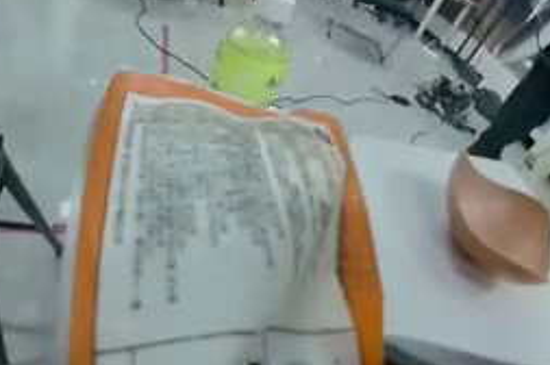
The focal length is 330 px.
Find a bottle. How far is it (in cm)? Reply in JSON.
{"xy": [251, 64], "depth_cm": 25.1}
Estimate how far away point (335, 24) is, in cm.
266.4
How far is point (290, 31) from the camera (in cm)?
212.5
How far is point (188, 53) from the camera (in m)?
1.463
